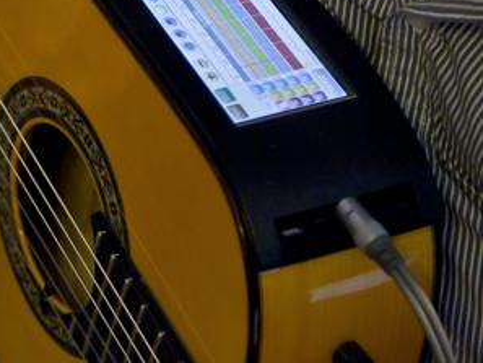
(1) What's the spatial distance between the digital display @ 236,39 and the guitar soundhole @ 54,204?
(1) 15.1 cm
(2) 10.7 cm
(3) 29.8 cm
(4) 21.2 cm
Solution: (1)
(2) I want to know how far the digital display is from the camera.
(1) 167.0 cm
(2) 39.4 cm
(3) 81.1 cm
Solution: (3)
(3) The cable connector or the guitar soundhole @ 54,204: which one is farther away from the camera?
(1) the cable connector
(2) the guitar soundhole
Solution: (2)
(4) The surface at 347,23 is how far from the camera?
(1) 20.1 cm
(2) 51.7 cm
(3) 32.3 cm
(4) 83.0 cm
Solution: (4)
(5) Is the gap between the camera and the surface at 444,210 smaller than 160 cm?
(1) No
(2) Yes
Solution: (2)
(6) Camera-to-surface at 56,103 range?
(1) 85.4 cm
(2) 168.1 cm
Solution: (1)
